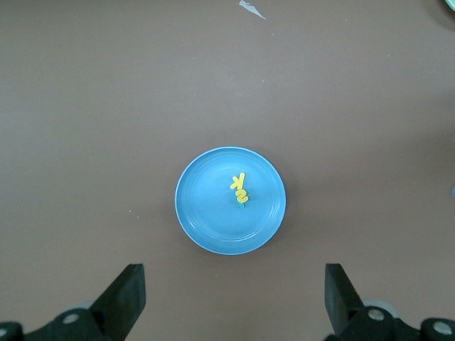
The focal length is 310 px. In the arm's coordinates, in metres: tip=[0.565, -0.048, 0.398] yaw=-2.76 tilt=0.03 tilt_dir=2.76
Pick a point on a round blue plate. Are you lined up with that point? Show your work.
Round blue plate: pixel (197, 215)
Going straight down, the gripper lands at: (245, 165)
Error right in the image ~ -0.090 m
Error up in the image ~ -0.089 m
Image right, in the arm's axes = (cos(yaw), sin(yaw)) = (cos(-2.76), sin(-2.76)) = (-0.928, -0.372)
Image up, in the arm's axes = (-sin(yaw), cos(yaw)) = (0.372, -0.928)
Move = error right * image right + error up * image up = -0.090 * (-0.928, -0.372) + (-0.089) * (0.372, -0.928) = (0.050, 0.116) m
Goal = tip + move = (0.565, -0.048) + (0.050, 0.116) = (0.615, 0.068) m
Length of the move = sqrt(0.050**2 + 0.116**2) = 0.126 m
Lined up (within 0.02 m)? 0.126 >= 0.02, so no
